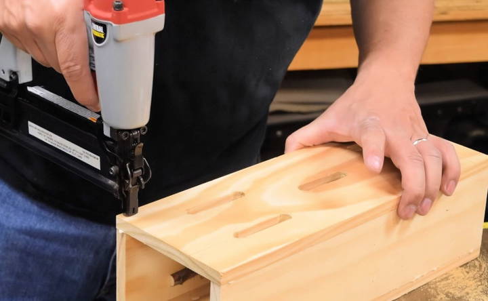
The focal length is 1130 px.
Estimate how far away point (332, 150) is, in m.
0.992
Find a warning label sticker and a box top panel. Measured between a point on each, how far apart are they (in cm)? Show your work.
Warning label sticker: pixel (64, 103), depth: about 89.3 cm
Box top panel: pixel (269, 209), depth: about 87.0 cm
Difference across the image: about 18.1 cm
Depth difference = 89.3 - 87.0 = 2.3 cm
Distance = sqrt(difference across the image^2 + depth difference^2) = sqrt(18.1^2 + 2.3^2) = 18.2 cm
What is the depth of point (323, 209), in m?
0.877
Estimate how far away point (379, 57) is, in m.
1.027
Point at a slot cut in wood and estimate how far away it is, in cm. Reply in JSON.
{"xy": [215, 203], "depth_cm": 87.4}
